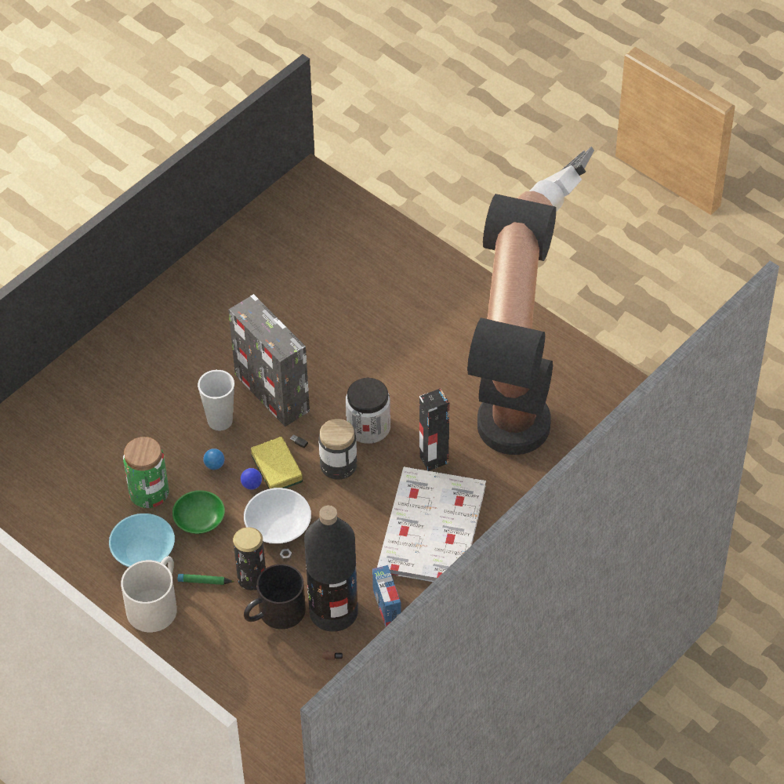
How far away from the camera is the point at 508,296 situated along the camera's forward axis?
170.40 inches

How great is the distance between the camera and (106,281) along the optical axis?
4.695 meters

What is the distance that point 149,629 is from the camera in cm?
431.3

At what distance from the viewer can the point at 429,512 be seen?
14.612 ft

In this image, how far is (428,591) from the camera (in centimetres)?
377.8

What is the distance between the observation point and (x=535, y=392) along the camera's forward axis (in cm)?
442.2

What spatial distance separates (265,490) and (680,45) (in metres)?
2.204

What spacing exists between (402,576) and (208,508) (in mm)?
390

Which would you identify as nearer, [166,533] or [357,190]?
[166,533]

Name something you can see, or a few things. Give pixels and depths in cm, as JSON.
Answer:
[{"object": "jar", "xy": [338, 449], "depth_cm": 444.4}, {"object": "mug", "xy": [150, 594], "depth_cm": 436.5}]

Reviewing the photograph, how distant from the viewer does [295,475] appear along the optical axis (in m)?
4.498

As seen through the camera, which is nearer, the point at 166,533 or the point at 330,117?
the point at 166,533

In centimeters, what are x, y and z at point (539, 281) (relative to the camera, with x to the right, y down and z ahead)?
(34.6, -25.9, 566.5)

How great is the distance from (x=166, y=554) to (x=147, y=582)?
71 millimetres

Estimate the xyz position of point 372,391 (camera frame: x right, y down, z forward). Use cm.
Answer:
(-3.6, -0.1, 451.1)

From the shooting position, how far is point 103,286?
4.698 meters

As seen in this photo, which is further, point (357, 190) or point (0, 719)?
point (357, 190)

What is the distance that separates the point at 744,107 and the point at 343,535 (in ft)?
7.603
